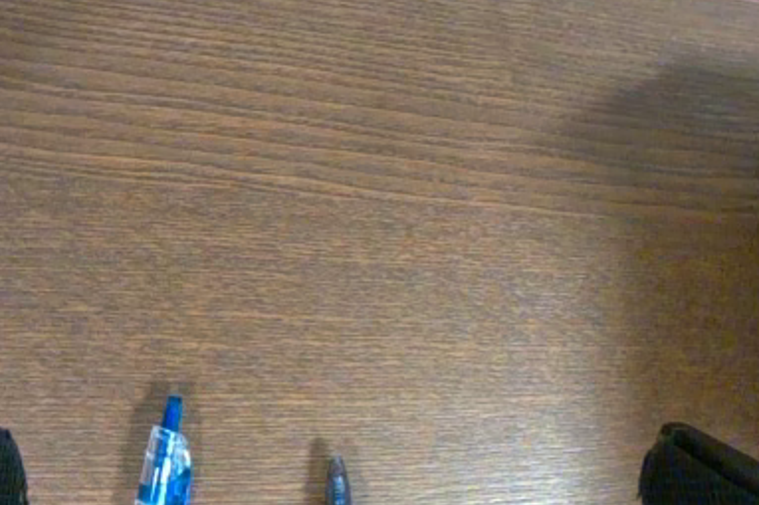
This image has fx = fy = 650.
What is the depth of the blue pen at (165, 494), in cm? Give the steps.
Physical size ≈ 1.6 cm
Edges: (137, 489), (188, 499)
Size in the image = √((188 - 137)² + (499 - 489)²) = 52 px
Depth = focal length · physical size / size in the image = 650 · 1.6 / 52 = 20.0 cm
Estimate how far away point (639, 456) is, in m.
0.248
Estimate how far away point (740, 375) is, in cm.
26.3
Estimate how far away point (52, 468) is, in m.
0.205
